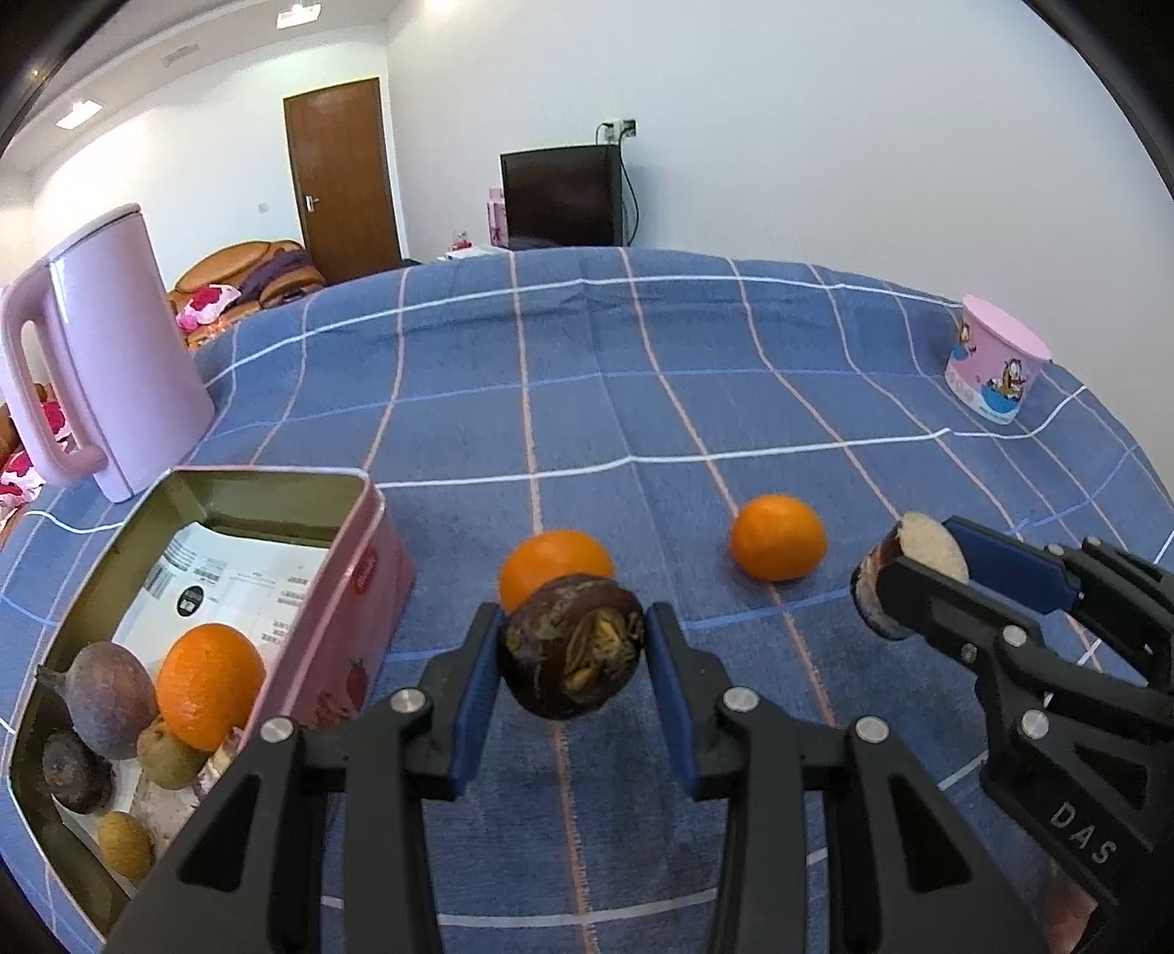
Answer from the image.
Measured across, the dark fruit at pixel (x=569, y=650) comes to 4 centimeters.
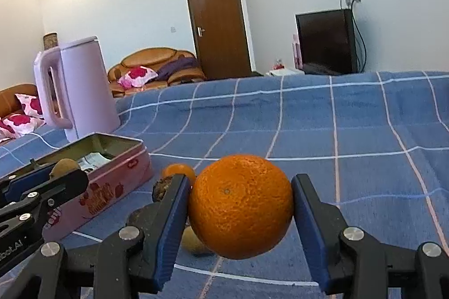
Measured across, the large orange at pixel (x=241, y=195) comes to 4 centimeters.
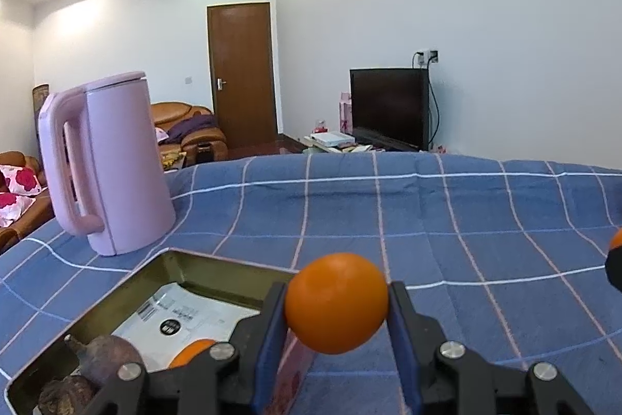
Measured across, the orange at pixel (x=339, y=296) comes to 4 centimeters.
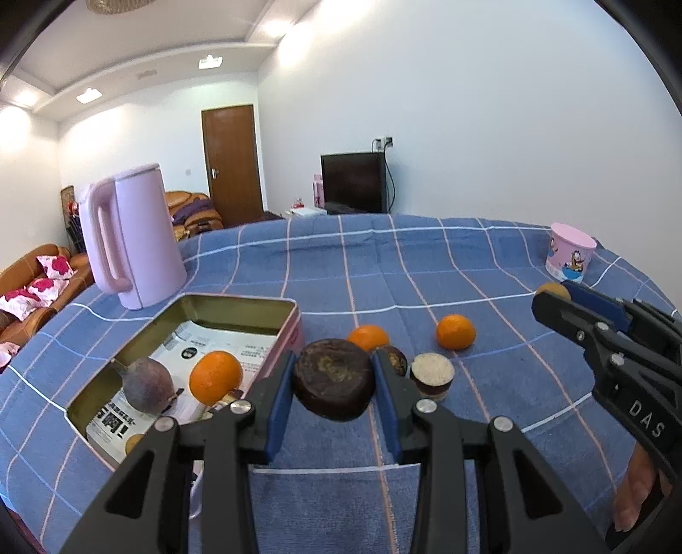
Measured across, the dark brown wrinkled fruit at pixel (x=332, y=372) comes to 3 centimeters.
